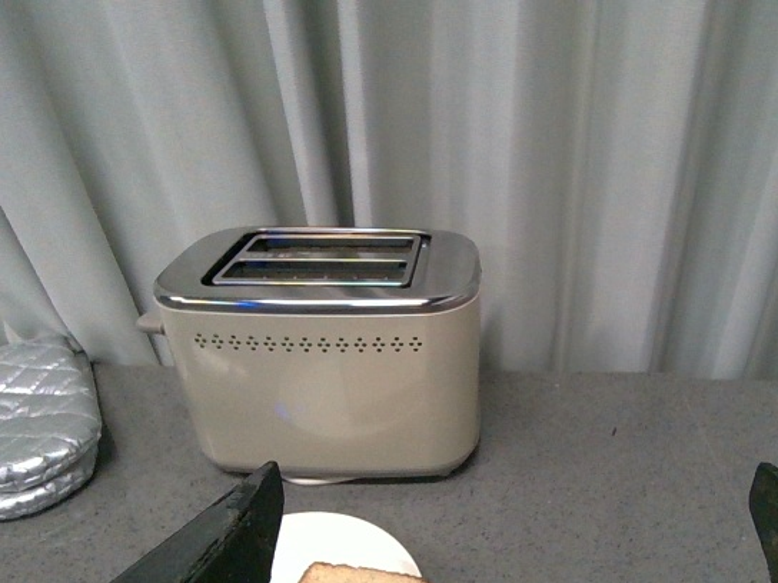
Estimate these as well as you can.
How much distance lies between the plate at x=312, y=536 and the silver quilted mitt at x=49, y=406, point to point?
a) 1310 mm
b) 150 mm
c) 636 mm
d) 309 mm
d
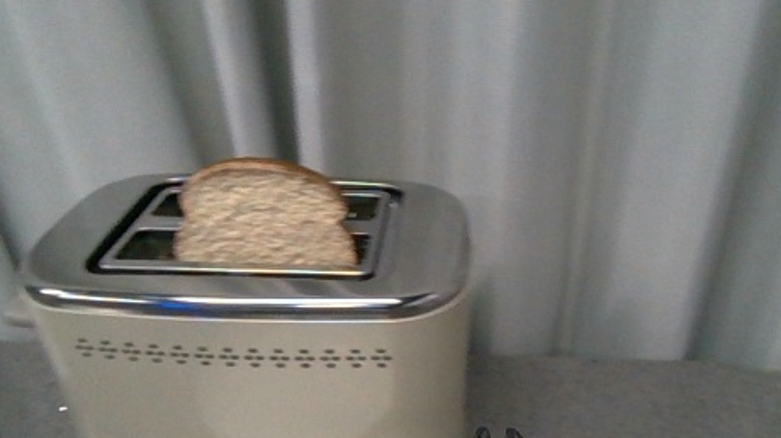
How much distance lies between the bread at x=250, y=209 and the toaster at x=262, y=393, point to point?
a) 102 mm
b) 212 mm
a
